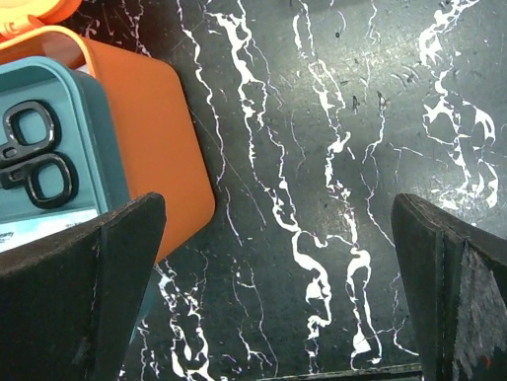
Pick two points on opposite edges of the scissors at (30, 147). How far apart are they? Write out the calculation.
Actual size ≈ 5.8 cm
Edges: (30, 100), (30, 199)
Size in pixels = 199 - 100 = 99 px
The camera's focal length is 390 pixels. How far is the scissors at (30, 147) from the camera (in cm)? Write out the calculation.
Distance from the camera = focal length × actual size / size in pixels = 390 × 5.8 / 99 = 22.8 cm
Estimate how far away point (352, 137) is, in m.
0.32
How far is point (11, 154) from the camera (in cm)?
22.5
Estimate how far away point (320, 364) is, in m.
0.35
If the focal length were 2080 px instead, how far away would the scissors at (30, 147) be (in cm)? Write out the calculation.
Distance from the camera = focal length × actual size / size in pixels = 2080 × 5.8 / 99 = 121.9 cm
